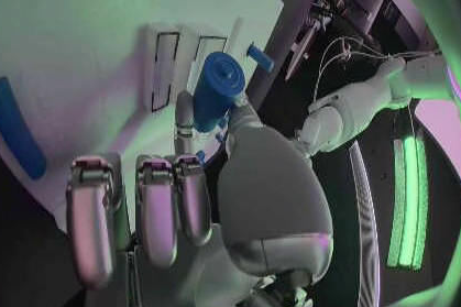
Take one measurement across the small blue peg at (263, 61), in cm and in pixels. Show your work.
True size ≈ 4.4 cm
Opposite edges: (248, 48), (273, 69)
Size in the image = √((273 − 248)² + (69 − 48)²) = 33 px
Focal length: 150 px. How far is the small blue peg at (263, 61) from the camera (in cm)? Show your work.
Distance from the camera = focal length × true size ÷ size in the image = 150 × 4.4 ÷ 33 = 20.0 cm
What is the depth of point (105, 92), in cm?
8.4
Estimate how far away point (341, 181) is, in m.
1.375
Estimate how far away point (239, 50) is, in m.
0.187
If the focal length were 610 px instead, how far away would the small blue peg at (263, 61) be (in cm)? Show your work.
Distance from the camera = focal length × true size ÷ size in the image = 610 × 4.4 ÷ 33 = 81.3 cm
